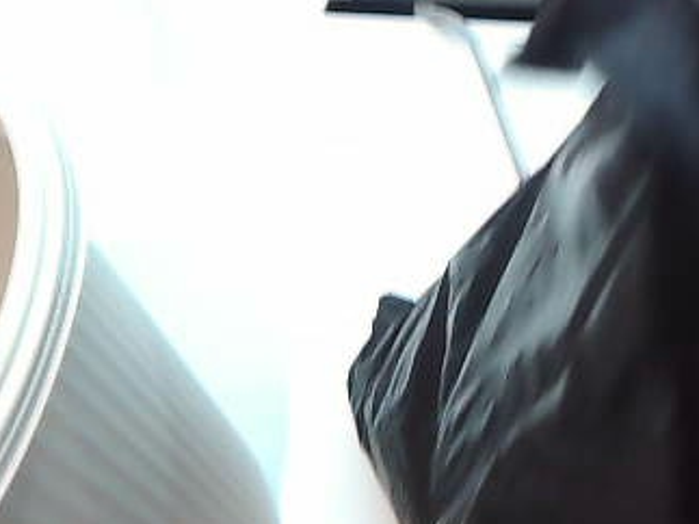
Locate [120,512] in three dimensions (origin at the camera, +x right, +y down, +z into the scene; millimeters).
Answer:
(-70, 76, 305)

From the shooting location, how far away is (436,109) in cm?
59.1

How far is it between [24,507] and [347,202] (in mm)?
343

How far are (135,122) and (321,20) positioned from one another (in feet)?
0.477

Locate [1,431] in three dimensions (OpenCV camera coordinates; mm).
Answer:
(-83, 40, 234)

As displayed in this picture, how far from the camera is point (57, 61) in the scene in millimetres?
727

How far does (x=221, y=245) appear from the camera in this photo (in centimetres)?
58.3

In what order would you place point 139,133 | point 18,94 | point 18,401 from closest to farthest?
1. point 18,401
2. point 18,94
3. point 139,133

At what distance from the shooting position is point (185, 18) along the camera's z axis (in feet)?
2.324

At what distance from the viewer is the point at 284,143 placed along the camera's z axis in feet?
2.011

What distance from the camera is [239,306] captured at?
556mm

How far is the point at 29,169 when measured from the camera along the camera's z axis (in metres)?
0.274

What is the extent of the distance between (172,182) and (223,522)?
28.9 centimetres

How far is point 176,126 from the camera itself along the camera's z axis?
651 mm

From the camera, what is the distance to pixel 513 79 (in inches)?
23.03

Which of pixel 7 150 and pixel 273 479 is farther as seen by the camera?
pixel 273 479

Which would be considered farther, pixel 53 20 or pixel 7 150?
pixel 53 20

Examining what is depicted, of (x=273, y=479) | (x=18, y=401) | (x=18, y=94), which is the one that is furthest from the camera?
(x=273, y=479)

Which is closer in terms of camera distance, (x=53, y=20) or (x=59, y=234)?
(x=59, y=234)

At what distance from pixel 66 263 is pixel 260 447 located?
26.4 centimetres

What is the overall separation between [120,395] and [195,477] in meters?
0.068

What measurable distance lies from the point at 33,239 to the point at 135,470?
92 mm

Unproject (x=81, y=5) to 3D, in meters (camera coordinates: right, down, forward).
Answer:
(-0.211, -0.201, 0.755)
